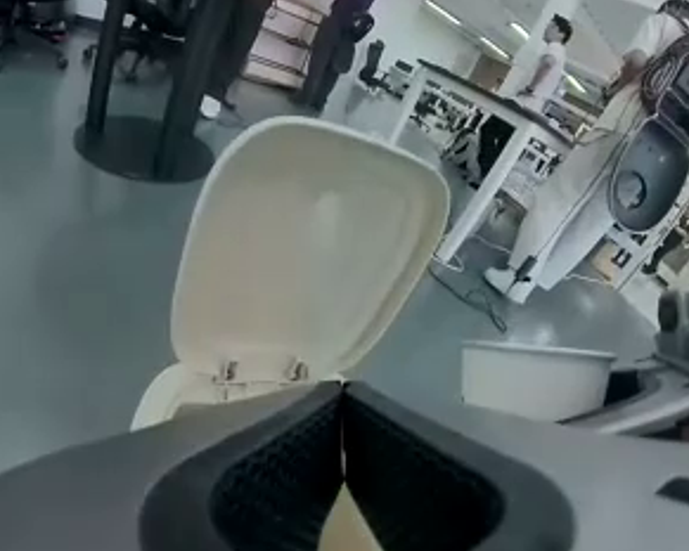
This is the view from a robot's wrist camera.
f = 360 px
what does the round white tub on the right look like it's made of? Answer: It looks like plastic.
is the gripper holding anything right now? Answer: nothing that I can see
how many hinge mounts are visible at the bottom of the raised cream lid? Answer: two
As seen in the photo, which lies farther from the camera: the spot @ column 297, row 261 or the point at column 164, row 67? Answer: point at column 164, row 67
